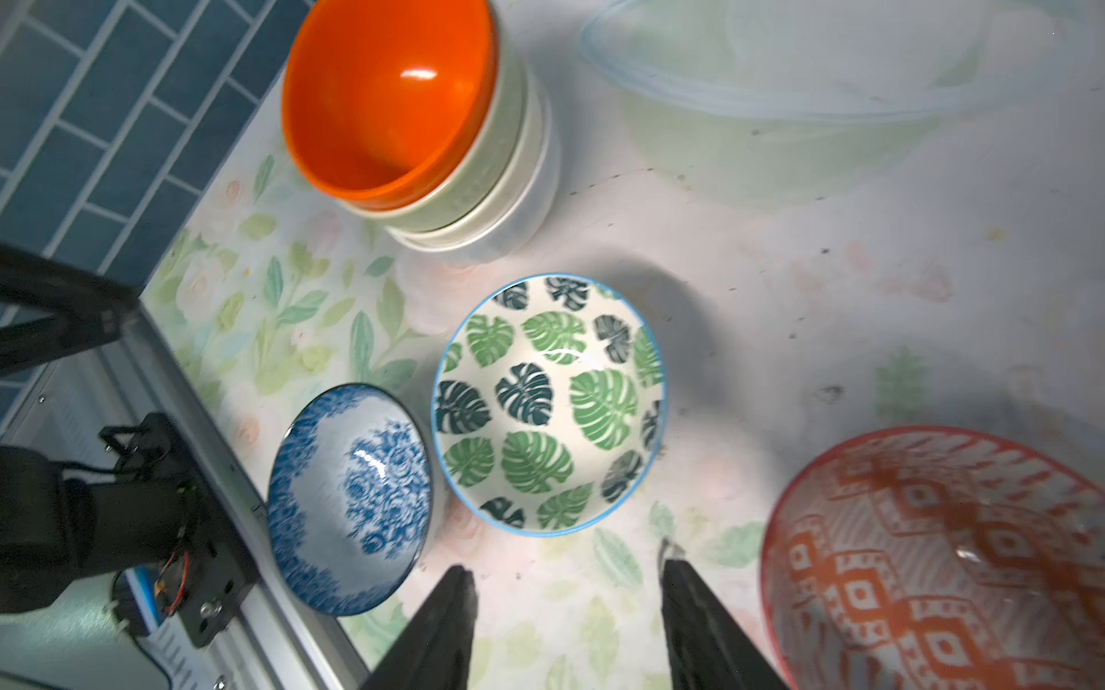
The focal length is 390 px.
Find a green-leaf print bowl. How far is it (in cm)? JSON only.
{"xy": [547, 406], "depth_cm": 23.7}
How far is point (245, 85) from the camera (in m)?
0.44
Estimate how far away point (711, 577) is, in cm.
20.4
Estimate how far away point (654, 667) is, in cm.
20.5
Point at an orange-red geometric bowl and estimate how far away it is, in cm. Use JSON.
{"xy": [944, 561], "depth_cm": 16.7}
